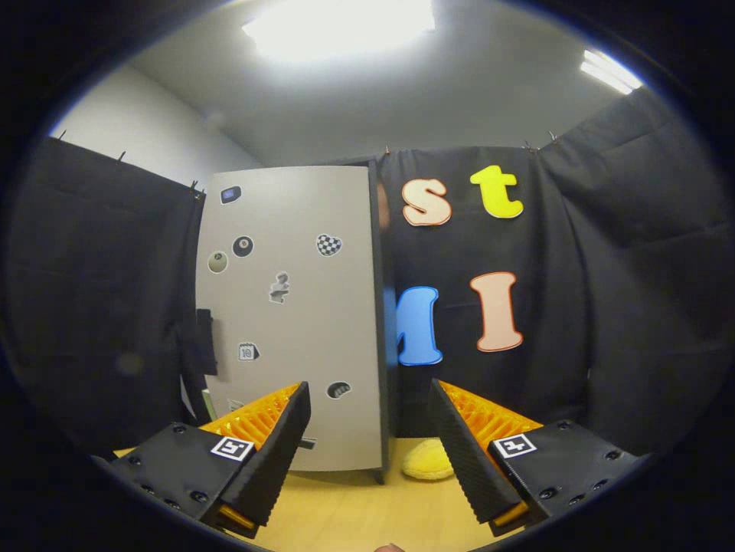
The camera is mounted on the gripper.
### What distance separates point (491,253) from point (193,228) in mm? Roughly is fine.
1293 mm

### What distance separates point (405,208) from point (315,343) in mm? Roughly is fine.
605 mm

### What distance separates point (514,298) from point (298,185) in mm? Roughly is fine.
686 mm

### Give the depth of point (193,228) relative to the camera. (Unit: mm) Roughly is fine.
1006 mm

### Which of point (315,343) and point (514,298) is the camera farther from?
point (514,298)

